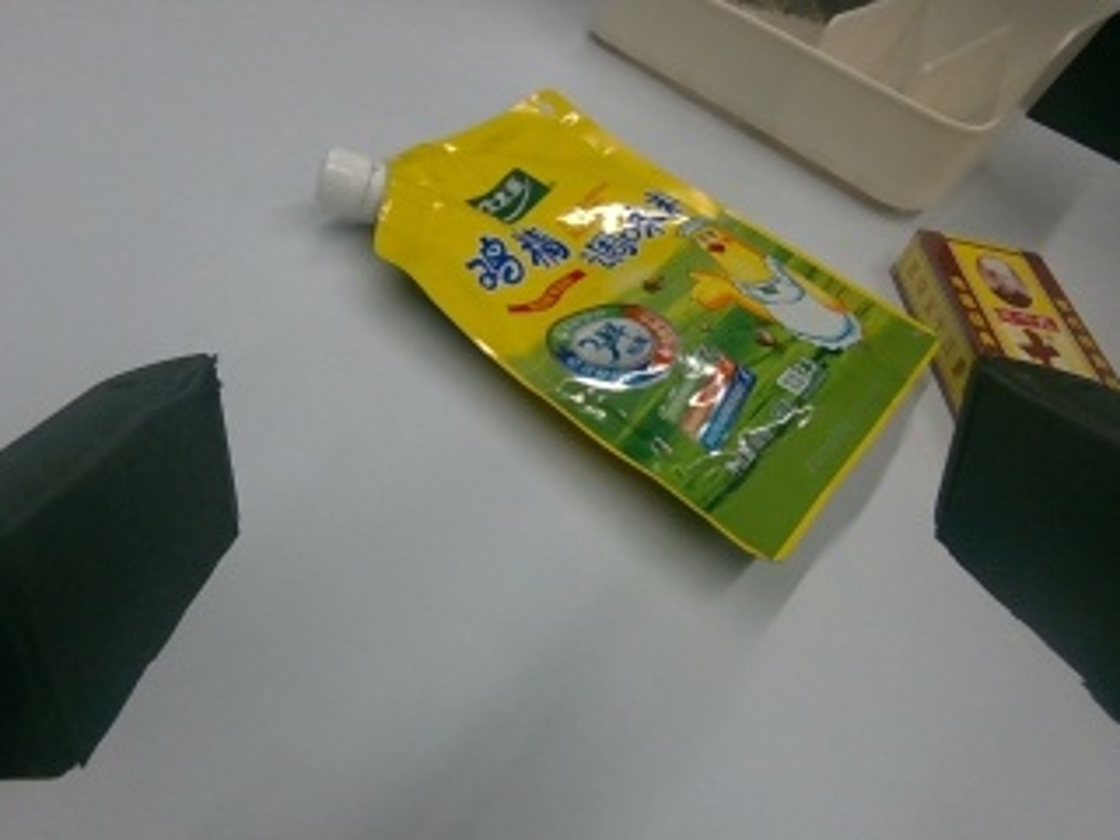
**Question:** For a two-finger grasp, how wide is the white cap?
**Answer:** 2.1 centimeters

